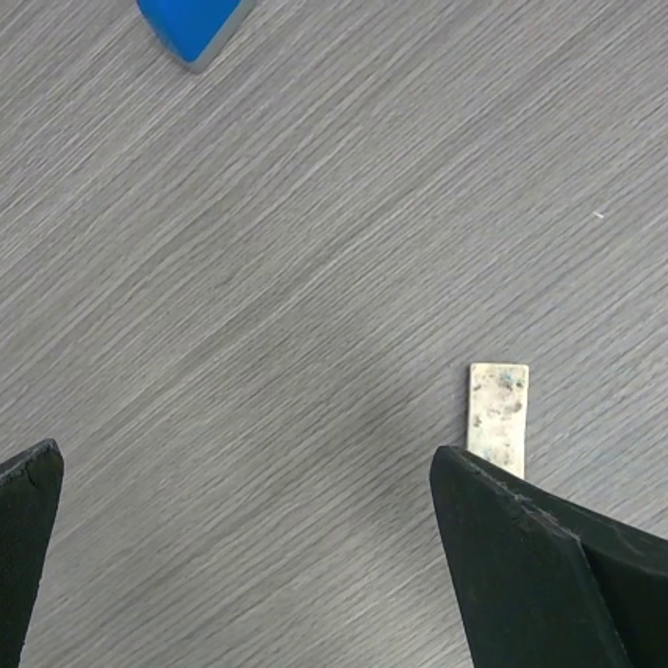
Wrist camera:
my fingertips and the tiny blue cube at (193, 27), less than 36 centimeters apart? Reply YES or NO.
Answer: YES
